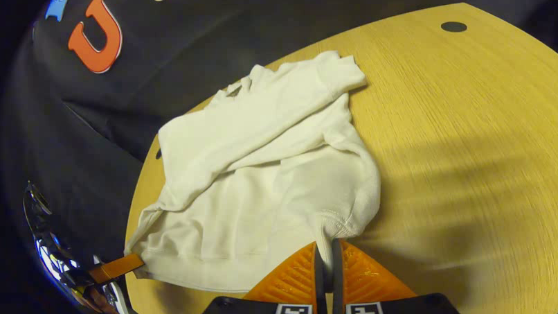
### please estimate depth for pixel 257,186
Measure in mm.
296

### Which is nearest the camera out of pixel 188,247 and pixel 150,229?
pixel 188,247

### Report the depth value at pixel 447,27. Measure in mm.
273

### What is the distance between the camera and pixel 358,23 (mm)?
422

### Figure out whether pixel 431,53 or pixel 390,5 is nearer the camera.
pixel 431,53

